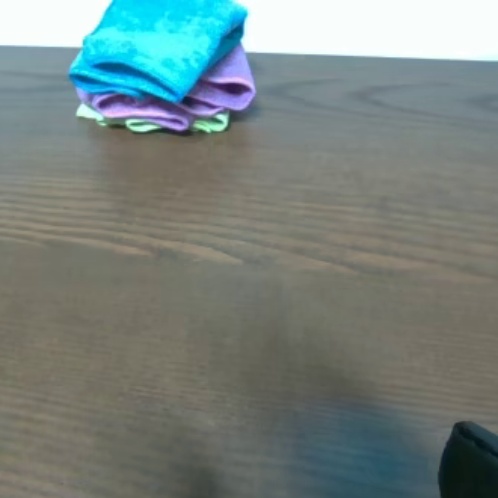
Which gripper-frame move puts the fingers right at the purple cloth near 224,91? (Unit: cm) Right by 1.0 cm; up by 2.7 cm; forward by 38.1 cm
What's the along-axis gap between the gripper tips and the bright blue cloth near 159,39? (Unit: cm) ~36.2 cm
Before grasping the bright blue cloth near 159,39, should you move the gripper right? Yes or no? No
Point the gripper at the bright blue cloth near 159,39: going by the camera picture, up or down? Up
